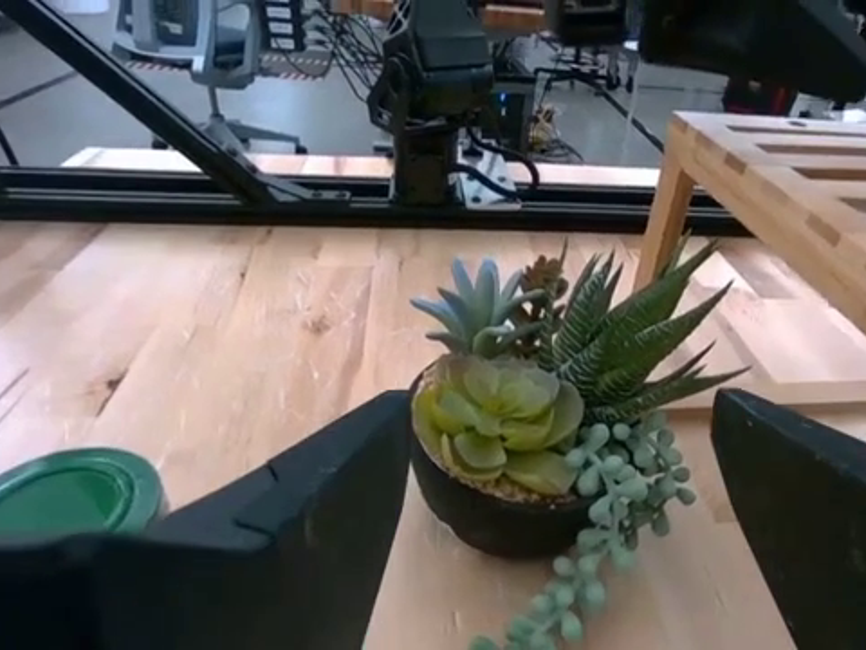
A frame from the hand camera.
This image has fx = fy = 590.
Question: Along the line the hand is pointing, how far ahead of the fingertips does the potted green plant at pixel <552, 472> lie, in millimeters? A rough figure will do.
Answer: About 84 millimeters

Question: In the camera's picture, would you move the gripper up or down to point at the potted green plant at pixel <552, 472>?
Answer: Down

